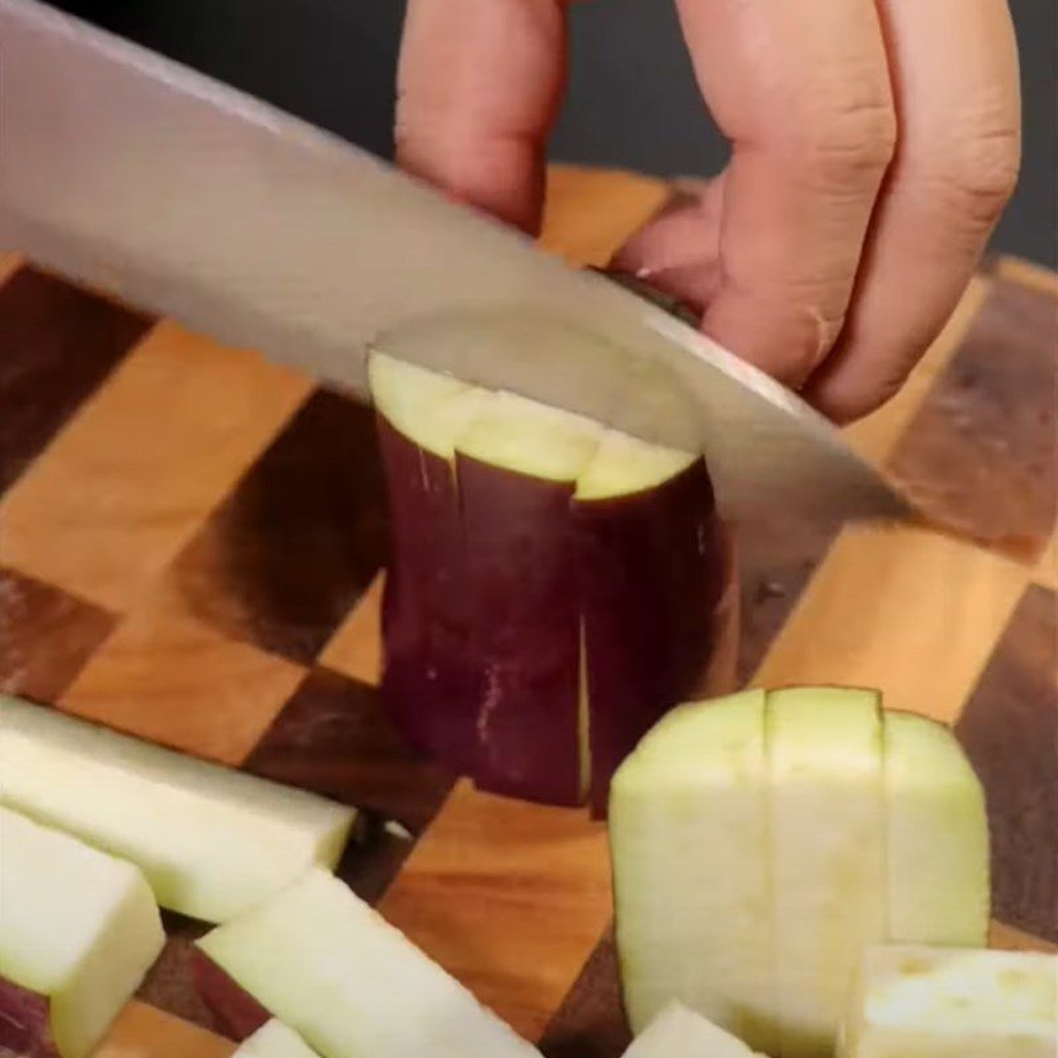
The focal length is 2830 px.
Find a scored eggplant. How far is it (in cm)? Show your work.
Location: (541, 586)
Opposite edges: (454, 380), (605, 808)
Size in pixels = sqrt((605 - 454)**2 + (808 - 380)**2) = 454 px
Actual size ~ 8.0 cm
Depth = focal length * actual size / size in pixels = 2830 * 8.0 / 454 = 49.9 cm
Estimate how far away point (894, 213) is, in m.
0.460
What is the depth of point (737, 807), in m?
0.455
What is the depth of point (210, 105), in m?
0.453
